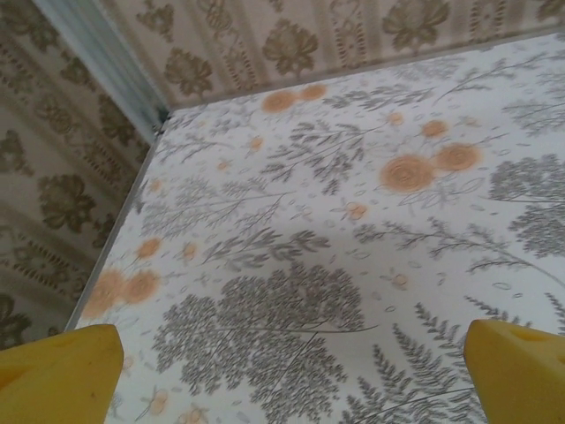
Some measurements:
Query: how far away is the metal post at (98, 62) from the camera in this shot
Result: 41.6 centimetres
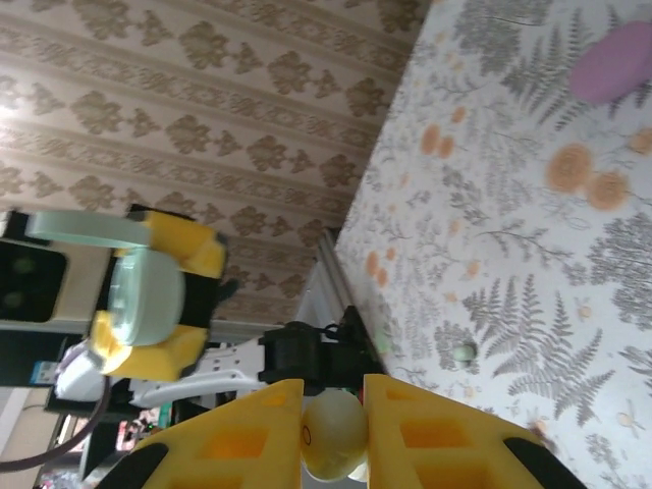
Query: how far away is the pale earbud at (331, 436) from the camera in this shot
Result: 7.8 centimetres
